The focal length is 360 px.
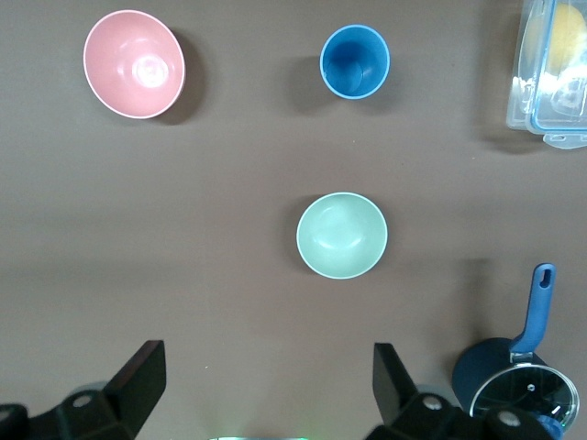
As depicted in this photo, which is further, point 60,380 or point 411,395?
point 60,380

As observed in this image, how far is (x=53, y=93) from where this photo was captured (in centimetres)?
53.0

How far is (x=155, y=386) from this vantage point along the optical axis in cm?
14.1

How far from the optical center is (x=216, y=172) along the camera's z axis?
558mm

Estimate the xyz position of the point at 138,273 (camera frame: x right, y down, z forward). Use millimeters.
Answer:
(-268, 89, 601)

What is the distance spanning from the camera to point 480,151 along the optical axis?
21.55 inches

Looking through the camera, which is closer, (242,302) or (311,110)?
(311,110)

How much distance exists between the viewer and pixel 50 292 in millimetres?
611

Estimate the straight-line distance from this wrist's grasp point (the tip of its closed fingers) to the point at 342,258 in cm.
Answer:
41.6

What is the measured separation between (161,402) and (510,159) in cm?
74.4

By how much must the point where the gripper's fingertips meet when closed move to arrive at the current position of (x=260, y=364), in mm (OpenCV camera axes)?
(-53, 200, 479)

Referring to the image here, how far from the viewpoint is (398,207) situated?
1.875 feet

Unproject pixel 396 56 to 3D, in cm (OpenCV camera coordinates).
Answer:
(14.7, -24.1, 51.4)

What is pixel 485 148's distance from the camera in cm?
54.6

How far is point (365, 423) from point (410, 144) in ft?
1.723

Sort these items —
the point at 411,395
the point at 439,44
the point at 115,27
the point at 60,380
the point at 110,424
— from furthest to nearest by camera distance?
1. the point at 60,380
2. the point at 439,44
3. the point at 115,27
4. the point at 411,395
5. the point at 110,424

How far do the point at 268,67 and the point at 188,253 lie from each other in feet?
1.052

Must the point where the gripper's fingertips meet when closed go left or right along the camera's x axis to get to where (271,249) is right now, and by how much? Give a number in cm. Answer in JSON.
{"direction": "left", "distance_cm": 2.9}

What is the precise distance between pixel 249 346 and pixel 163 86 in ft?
1.478

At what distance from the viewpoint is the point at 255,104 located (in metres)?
0.533

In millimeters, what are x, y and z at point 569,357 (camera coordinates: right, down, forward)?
(492, 245, 633)

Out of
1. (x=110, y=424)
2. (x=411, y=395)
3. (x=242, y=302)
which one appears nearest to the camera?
(x=110, y=424)

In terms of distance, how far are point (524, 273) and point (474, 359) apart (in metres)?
0.169

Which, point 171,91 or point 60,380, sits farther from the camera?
point 60,380

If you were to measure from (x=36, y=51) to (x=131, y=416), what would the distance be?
0.602m

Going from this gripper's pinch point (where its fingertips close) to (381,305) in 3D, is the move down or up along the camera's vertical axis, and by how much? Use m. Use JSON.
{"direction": "down", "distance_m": 0.086}

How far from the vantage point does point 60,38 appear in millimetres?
512
